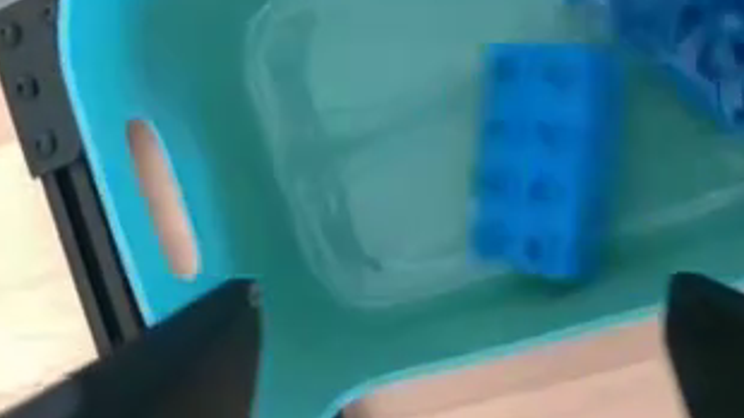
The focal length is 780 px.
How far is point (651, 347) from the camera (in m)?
0.24
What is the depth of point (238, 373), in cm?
9.1
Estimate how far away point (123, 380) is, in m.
0.07
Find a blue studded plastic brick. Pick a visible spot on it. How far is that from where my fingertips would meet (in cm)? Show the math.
Where the fingertips would meet: at (468, 311), depth ≈ 11.0 cm
Blue studded plastic brick: at (550, 82), depth ≈ 21.8 cm
Ahead = object depth - fingertip depth = 21.8 - 11.0 = 10.8 cm
Right of the fingertips ≈ 3.3 cm
Down from the fingertips ≈ -4.5 cm
Total distance = √(ahead² + right² + down²) = √(10.8² + 3.3² + (-4.5)²) = 12.2 cm
